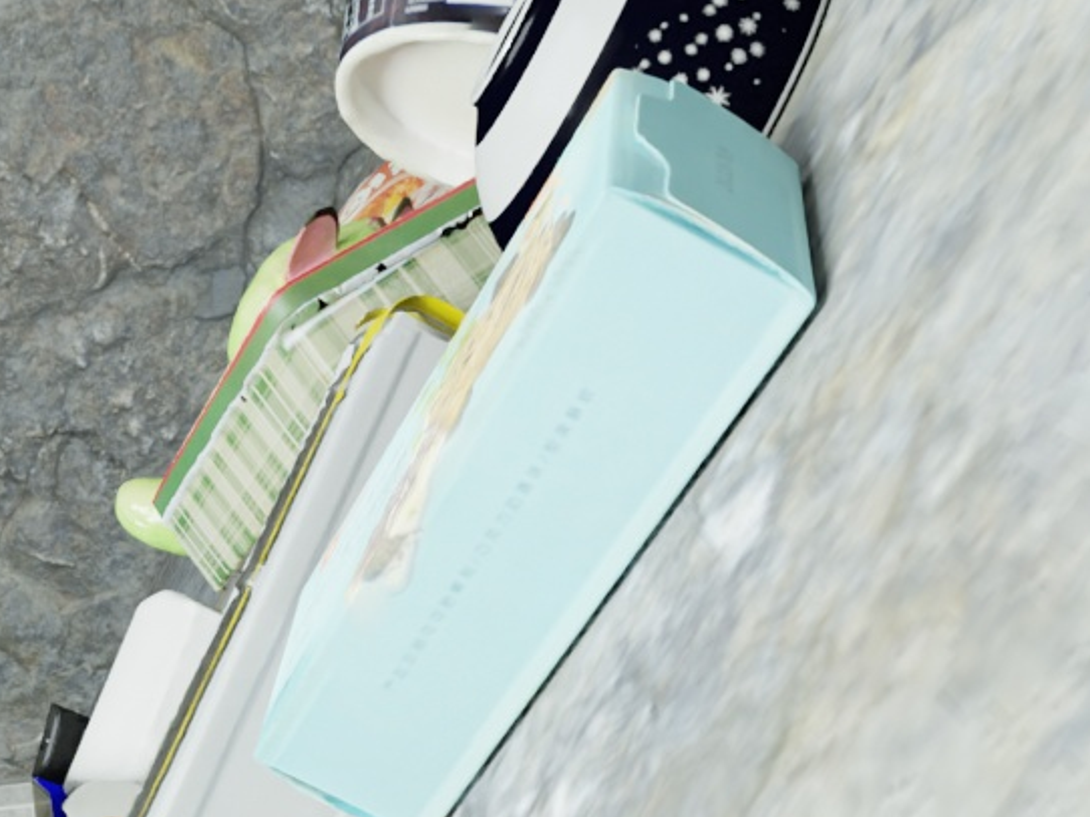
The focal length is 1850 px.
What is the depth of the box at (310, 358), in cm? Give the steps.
Edge pixels: (469, 185), (156, 549)
Actual size ≈ 17.8 cm
Size in pixels = √((469 - 156)² + (549 - 185)²) = 480 px
Depth = focal length × actual size / size in pixels = 1850 × 17.8 / 480 = 68.6 cm
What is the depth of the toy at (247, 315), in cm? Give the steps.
Edge pixels: (379, 192), (146, 545)
Actual size ≈ 21.4 cm
Size in pixels = √((379 - 146)² + (545 - 192)²) = 423 px
Depth = focal length × actual size / size in pixels = 1850 × 21.4 / 423 = 93.6 cm
